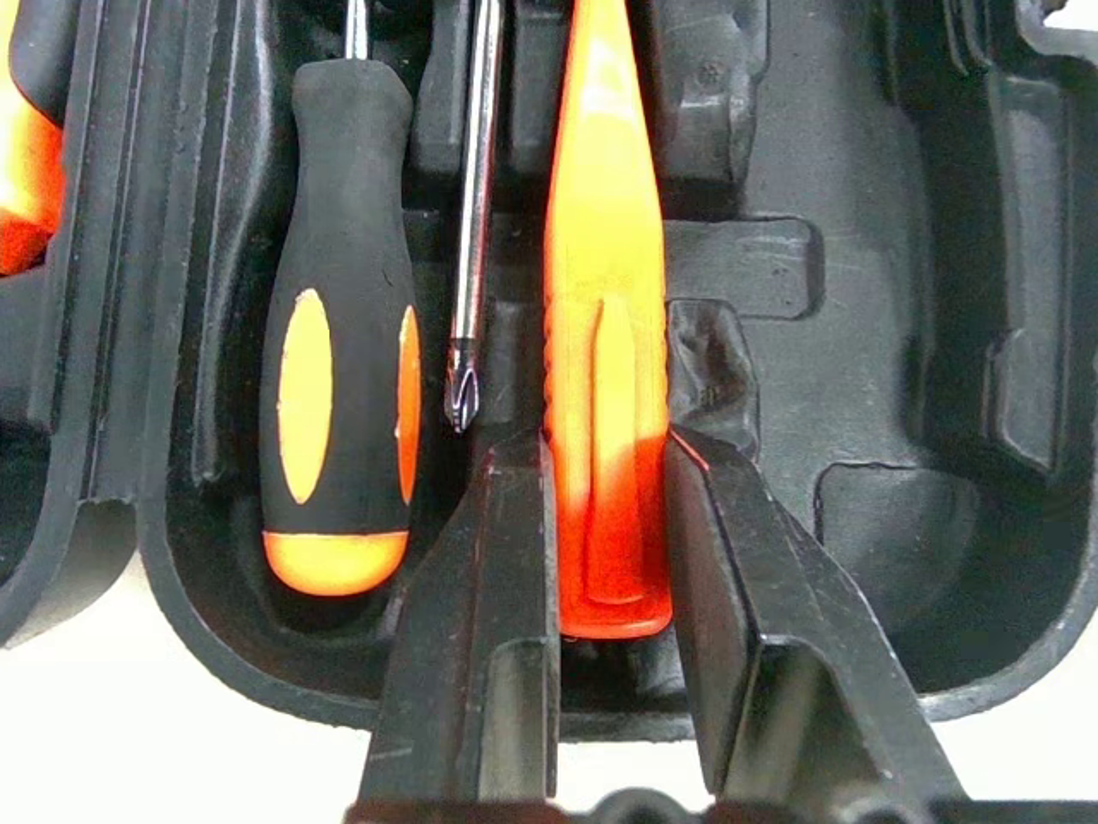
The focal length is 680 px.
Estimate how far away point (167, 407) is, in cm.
9.2
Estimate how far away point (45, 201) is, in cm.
9.7
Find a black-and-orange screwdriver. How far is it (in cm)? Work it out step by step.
Location: (337, 345)
Edges: (340, 59), (340, 596)
Span in the image = 596 - 59 = 537 px
Real span ≈ 7.9 cm
Distance = focal length × real span / span in the image = 680 × 7.9 / 537 = 10.0 cm
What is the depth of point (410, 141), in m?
0.11
